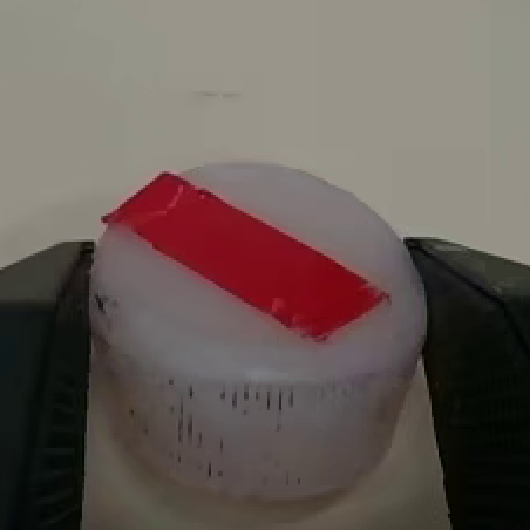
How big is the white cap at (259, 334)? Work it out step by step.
Real size ≈ 3.6 cm
Endpoints: (259, 165), (259, 507)
Size in the image = 507 − 165 = 342 px
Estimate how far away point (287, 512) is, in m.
0.096
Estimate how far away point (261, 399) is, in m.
0.083
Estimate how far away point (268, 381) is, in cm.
8.2
